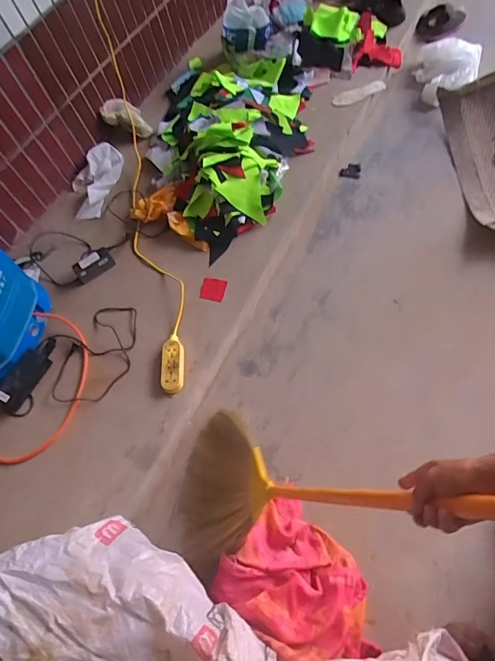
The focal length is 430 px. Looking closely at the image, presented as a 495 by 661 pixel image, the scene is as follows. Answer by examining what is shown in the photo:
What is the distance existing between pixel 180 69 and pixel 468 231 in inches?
64.55

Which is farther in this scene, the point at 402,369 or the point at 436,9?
the point at 436,9

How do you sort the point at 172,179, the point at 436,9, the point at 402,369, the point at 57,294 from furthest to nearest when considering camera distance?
the point at 436,9, the point at 172,179, the point at 57,294, the point at 402,369

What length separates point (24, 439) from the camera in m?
1.166

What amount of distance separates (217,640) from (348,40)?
2276 millimetres

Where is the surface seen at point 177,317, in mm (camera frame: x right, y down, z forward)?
(-216, -39, 1317)

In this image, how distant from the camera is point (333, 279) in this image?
4.510 feet

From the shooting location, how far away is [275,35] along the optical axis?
1.969 m

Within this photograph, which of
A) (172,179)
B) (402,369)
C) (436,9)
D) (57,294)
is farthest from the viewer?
(436,9)

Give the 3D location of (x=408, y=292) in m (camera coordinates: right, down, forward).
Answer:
(0.499, -0.119, 1.324)

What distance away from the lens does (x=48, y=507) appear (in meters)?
1.072

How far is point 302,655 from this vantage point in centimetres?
85.1

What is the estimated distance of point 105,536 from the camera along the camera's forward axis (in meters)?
0.915

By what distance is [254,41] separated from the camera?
1.978 m

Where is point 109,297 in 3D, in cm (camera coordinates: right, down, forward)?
(-45.1, -10.7, 139.2)

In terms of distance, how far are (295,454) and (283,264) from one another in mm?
602

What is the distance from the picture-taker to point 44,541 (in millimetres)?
891

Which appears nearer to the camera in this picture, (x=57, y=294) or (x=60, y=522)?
(x=60, y=522)

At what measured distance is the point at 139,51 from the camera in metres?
1.906

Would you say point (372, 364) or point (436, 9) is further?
point (436, 9)

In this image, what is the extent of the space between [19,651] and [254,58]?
7.297 feet

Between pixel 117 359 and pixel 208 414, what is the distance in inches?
12.81

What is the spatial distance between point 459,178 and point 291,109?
0.746m
